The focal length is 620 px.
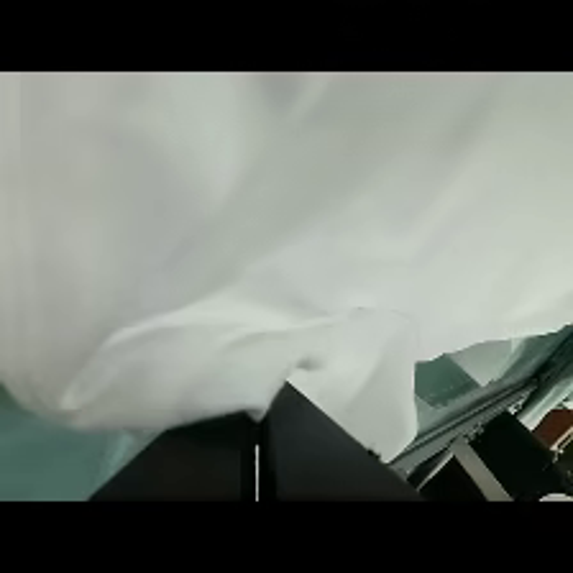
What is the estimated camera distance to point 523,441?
0.58 meters
